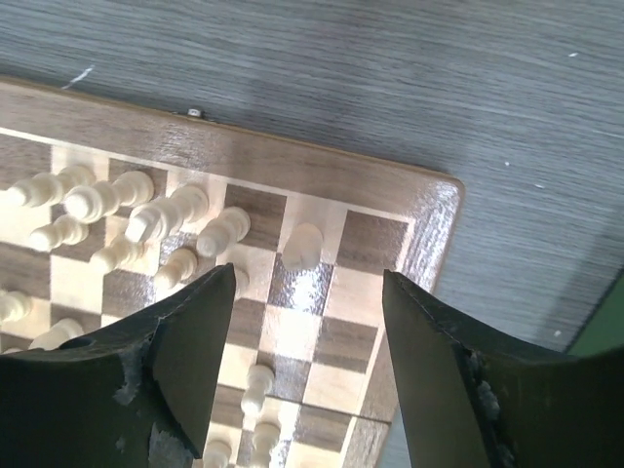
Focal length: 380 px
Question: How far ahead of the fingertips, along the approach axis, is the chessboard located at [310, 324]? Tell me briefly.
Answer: It's 13 mm.

